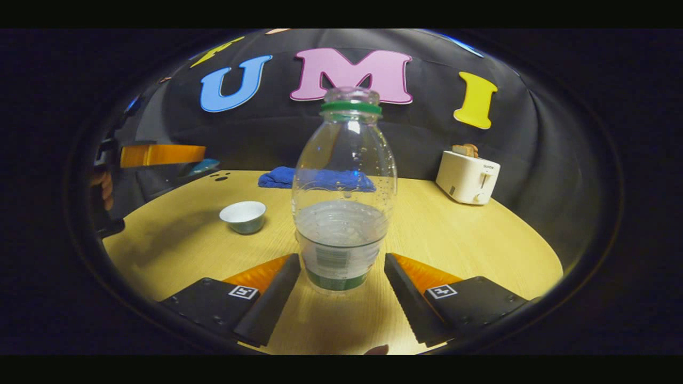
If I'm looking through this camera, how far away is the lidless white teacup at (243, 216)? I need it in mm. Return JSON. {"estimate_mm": 279}
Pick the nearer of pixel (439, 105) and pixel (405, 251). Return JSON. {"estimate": "pixel (405, 251)"}
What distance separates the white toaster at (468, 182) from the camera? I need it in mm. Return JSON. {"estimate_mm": 369}
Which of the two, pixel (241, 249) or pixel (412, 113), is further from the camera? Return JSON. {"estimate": "pixel (412, 113)"}
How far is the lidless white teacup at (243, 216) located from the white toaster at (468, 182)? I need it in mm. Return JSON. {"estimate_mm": 602}
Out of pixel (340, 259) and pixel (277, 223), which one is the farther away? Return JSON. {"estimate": "pixel (277, 223)"}
